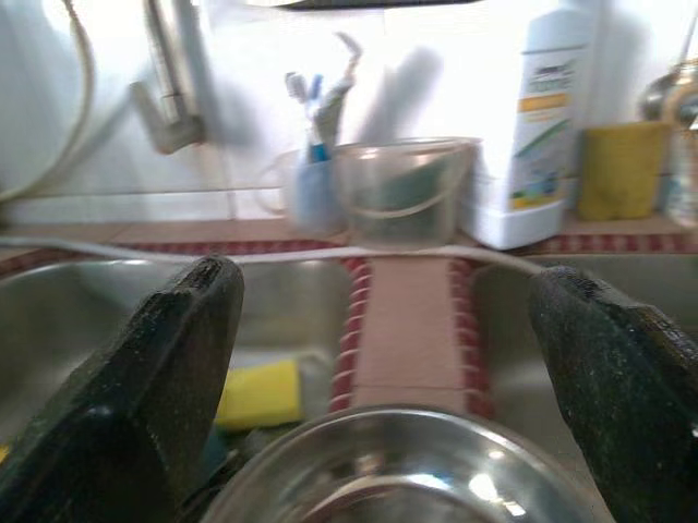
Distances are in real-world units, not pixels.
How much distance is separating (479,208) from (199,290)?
0.353 meters

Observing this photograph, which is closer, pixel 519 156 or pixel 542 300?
pixel 542 300

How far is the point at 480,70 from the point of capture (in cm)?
36.1

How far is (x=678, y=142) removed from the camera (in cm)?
39.3

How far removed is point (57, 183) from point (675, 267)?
0.678 m

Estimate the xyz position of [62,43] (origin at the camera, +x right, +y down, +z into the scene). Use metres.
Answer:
(-0.300, -0.223, 0.462)

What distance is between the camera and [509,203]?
1.230ft

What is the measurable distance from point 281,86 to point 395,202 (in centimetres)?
18.9

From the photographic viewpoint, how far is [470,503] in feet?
0.624

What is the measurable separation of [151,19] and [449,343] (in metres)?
0.396

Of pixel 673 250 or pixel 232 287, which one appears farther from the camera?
pixel 673 250

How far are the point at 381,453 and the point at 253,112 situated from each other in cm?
37.8

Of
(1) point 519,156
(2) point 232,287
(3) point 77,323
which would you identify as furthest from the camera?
(3) point 77,323

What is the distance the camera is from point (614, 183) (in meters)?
0.423

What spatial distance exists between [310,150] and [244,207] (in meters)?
0.147

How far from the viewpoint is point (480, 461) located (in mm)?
197

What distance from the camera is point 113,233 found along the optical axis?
520 mm

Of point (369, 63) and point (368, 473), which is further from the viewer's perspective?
point (369, 63)

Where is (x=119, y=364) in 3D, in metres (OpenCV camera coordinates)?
(-0.032, 0.015, 0.062)

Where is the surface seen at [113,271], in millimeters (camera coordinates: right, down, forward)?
(-254, 19, 476)

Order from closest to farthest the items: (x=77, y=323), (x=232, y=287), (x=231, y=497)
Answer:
1. (x=232, y=287)
2. (x=231, y=497)
3. (x=77, y=323)

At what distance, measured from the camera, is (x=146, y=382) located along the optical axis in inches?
2.37

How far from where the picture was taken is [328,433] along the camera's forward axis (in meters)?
0.205
